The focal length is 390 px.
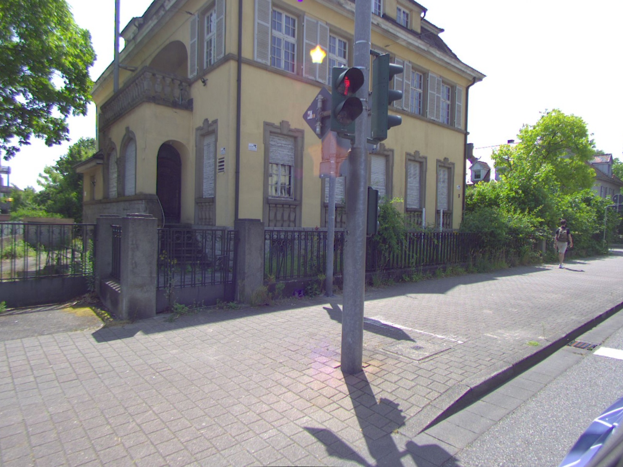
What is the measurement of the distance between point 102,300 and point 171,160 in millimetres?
7642

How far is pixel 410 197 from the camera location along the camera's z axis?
17008 millimetres

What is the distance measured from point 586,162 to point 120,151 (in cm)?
3815

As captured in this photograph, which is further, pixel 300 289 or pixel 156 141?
pixel 156 141

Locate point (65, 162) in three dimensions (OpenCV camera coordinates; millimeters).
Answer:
(-26159, -7205, 39991)

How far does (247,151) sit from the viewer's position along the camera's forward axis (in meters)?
11.3

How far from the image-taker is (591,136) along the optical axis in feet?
102

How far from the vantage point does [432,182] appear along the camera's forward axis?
1777 centimetres

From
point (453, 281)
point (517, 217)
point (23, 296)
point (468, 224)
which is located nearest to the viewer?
point (23, 296)

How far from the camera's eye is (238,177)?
36.2ft

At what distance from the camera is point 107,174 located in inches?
627

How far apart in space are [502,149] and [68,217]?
43.0 m

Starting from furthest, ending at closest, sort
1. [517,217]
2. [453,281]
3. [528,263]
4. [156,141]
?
[517,217] → [528,263] → [156,141] → [453,281]

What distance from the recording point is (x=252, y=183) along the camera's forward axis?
11.5m

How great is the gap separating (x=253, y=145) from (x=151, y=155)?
11.3 ft

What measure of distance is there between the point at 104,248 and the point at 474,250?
34.7ft

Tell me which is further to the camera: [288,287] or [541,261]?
[541,261]

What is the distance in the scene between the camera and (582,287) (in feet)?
33.1

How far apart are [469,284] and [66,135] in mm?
16735

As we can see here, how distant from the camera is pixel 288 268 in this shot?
31.7ft

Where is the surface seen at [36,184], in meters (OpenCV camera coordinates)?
(-33.48, -5.76, 45.76)

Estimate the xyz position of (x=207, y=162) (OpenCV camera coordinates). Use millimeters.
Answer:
(-3380, -2214, 12408)

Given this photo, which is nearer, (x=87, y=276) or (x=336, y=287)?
(x=87, y=276)
